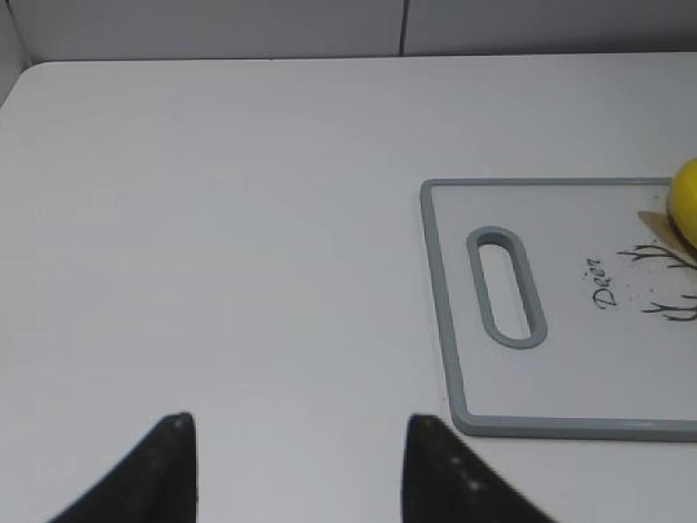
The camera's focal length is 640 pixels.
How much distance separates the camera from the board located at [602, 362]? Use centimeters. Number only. 39.9
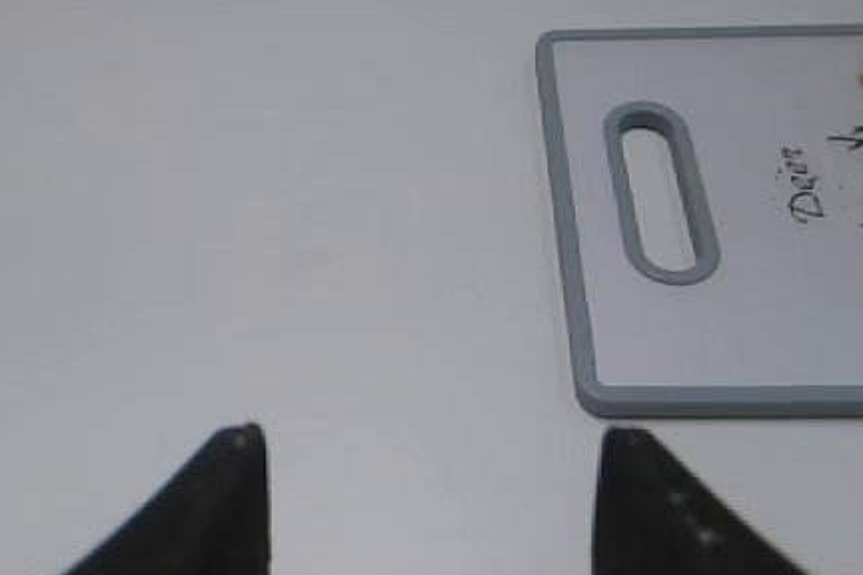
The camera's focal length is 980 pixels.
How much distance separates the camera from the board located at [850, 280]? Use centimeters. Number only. 41.3
